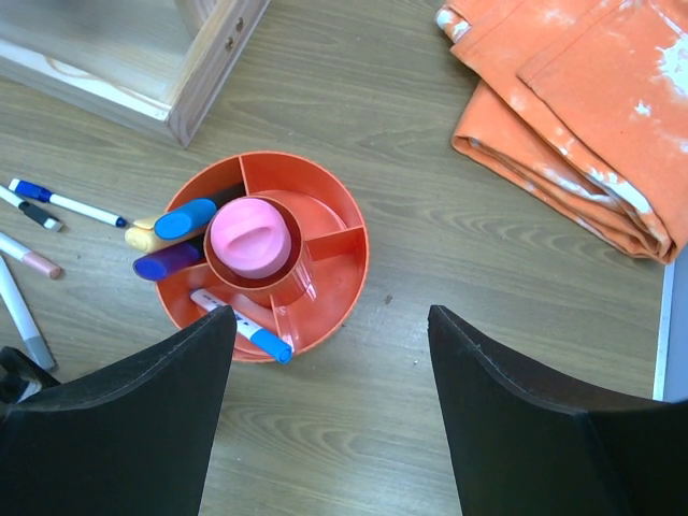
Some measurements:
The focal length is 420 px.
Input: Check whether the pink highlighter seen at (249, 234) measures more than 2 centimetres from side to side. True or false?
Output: True.
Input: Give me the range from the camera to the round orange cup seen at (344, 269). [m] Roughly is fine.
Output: That's 0.36 metres.
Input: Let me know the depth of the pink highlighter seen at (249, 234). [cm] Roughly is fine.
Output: I'd say 23 centimetres.
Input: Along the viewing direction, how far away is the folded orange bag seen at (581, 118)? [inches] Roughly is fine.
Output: Roughly 15 inches from the viewpoint.
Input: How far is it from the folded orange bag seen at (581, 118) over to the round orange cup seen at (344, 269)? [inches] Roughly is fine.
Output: Around 10 inches, point to point.
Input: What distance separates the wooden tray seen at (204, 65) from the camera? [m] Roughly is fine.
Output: 0.38 metres, roughly.
